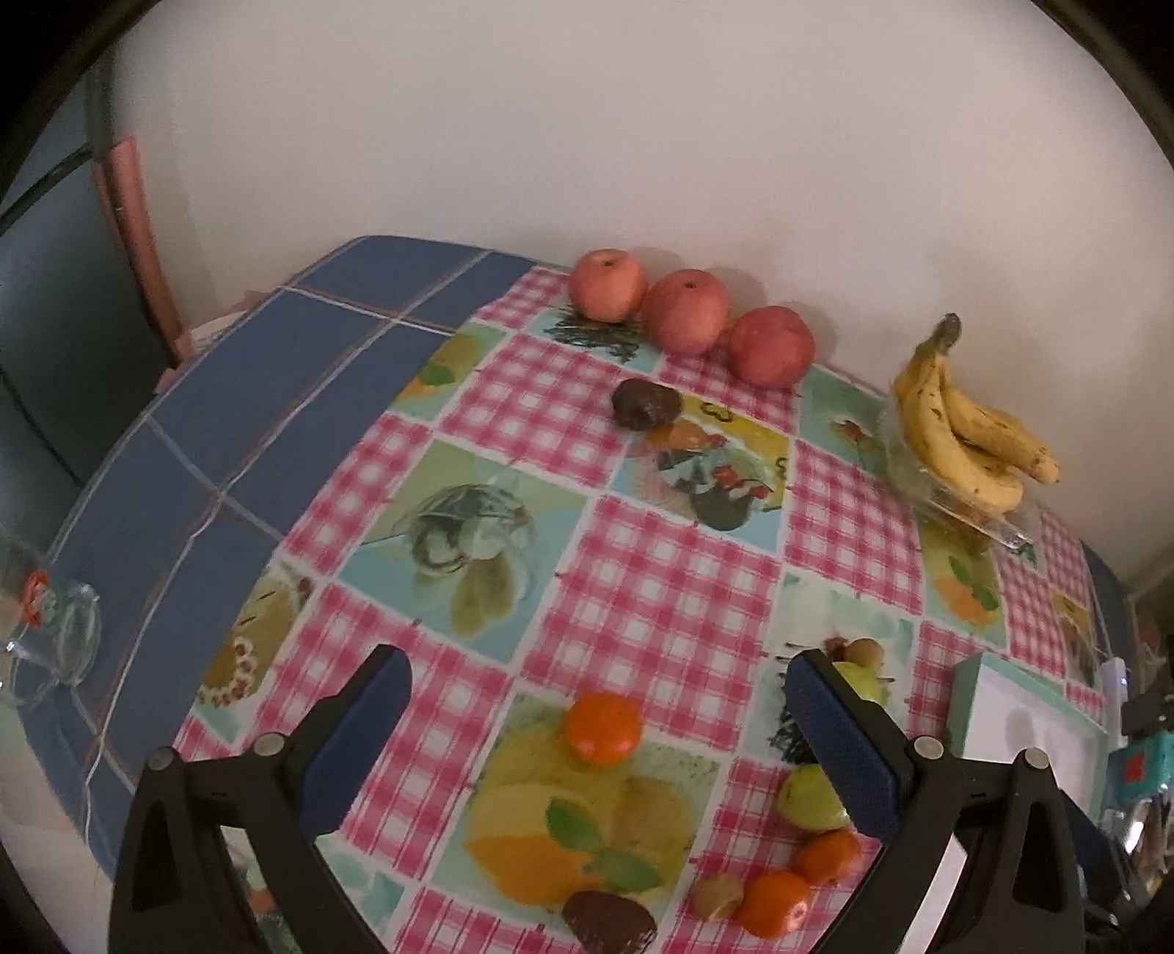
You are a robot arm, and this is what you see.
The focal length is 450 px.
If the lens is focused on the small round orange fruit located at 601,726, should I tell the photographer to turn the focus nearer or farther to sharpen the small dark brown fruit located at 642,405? farther
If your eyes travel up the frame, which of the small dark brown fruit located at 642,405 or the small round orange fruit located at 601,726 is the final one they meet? the small dark brown fruit
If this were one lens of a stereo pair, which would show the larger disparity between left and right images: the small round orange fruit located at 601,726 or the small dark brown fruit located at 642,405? the small round orange fruit
